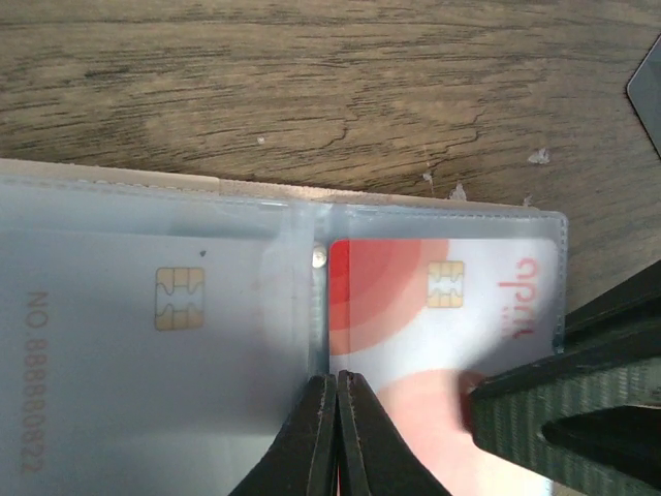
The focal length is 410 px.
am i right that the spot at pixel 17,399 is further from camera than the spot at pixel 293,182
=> nope
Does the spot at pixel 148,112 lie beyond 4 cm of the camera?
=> yep
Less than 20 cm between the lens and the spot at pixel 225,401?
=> yep
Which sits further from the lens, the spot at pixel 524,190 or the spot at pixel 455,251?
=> the spot at pixel 524,190
